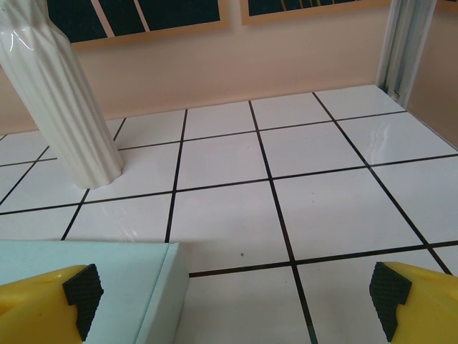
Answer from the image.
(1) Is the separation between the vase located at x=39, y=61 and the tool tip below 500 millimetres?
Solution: yep
